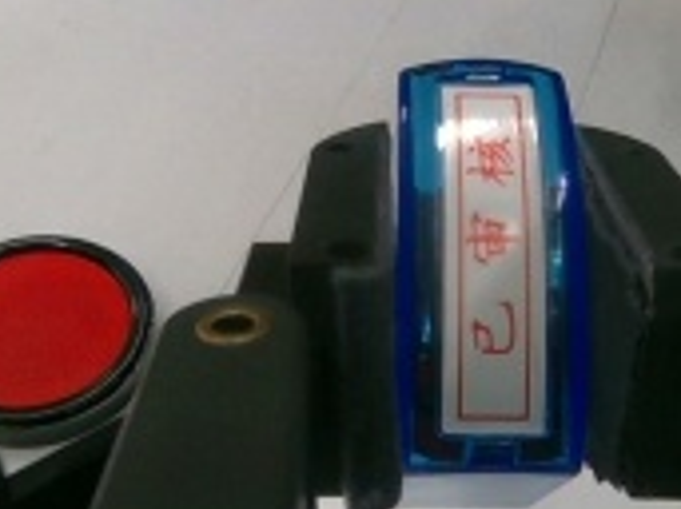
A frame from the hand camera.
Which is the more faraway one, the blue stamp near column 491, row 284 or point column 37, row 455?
point column 37, row 455
